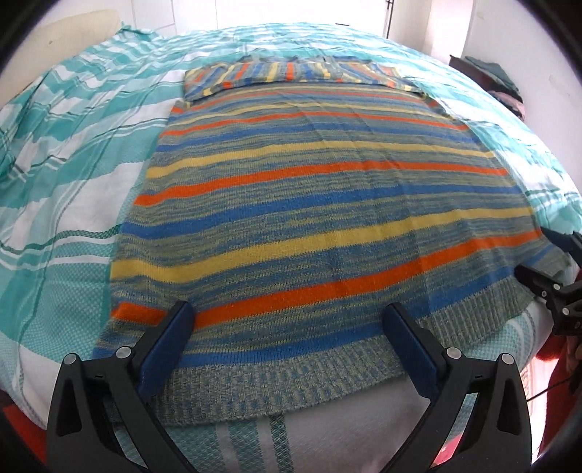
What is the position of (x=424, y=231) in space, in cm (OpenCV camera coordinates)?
(7.8, -0.7, 11.0)

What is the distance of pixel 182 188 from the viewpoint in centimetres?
12.7

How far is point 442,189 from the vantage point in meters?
0.126

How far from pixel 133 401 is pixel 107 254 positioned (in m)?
0.114

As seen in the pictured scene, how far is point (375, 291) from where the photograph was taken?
98 mm

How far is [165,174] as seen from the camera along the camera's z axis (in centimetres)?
13.6

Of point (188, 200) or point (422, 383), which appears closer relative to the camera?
point (422, 383)

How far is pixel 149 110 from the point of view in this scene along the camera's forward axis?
0.735 ft

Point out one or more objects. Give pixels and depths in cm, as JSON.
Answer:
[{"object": "striped knit sweater", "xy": [320, 218], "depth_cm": 11.4}]

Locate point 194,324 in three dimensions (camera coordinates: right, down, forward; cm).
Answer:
(-4.2, 3.7, 9.3)

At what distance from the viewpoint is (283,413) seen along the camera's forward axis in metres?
0.072

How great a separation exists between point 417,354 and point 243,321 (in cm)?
7.3

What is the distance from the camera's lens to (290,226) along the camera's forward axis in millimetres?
111

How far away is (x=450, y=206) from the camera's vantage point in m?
0.117

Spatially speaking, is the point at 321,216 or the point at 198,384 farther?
the point at 321,216

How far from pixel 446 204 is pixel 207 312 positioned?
15.4 centimetres

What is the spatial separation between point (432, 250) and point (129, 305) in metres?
0.162
